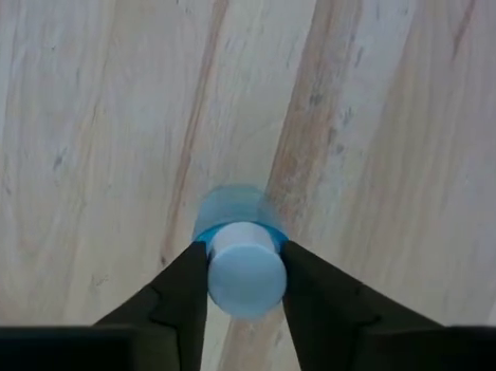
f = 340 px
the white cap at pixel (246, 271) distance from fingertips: 14 mm
